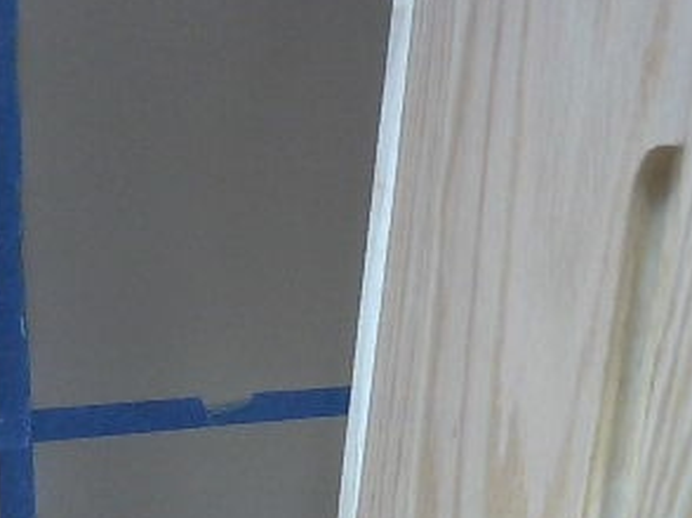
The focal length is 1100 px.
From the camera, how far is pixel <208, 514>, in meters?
0.357 meters
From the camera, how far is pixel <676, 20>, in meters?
0.214 meters
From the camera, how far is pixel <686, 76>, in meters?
0.211 meters
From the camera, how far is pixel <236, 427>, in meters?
0.357 meters
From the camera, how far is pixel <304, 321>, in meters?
0.361 meters
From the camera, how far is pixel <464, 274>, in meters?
0.297 meters
